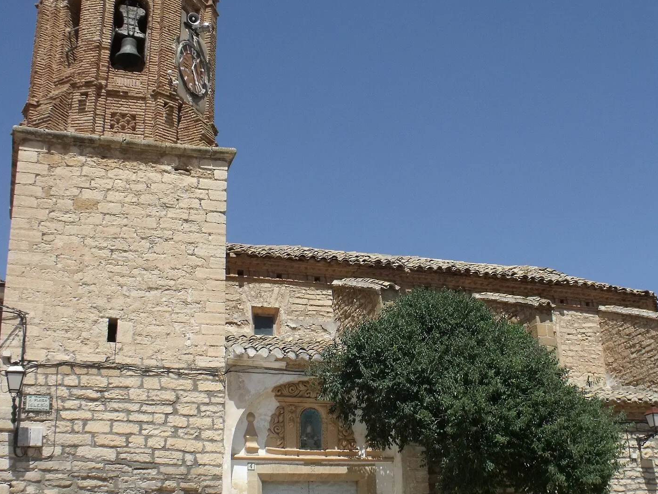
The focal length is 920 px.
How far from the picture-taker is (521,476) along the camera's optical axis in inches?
523

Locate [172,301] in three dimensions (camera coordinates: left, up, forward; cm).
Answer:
(209, -73, 1240)

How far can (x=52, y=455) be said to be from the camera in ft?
37.2

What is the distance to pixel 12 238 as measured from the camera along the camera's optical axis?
12.1m

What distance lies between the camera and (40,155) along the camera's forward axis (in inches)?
496

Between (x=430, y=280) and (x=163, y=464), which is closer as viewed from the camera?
(x=163, y=464)

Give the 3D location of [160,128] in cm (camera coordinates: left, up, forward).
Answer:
(241, 170, 1326)

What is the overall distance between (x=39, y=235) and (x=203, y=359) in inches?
105

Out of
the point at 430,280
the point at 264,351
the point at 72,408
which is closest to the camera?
the point at 72,408

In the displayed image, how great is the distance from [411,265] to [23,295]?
28.1 ft

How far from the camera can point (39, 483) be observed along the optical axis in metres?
11.2

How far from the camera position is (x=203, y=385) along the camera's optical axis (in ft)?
39.8

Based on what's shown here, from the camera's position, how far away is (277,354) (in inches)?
544

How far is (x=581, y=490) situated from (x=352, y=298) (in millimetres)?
6051

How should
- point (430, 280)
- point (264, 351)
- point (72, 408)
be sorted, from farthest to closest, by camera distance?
point (430, 280)
point (264, 351)
point (72, 408)

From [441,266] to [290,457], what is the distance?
6.21 metres

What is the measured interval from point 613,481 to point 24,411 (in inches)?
396

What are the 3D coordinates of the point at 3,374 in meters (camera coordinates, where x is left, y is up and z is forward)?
(3.98, -1.56, 11.43)

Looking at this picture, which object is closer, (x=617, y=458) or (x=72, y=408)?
(x=72, y=408)

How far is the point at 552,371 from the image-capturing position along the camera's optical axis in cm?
1399

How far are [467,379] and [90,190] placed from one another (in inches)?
236

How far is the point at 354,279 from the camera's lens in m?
17.7

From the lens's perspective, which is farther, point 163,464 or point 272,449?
point 272,449
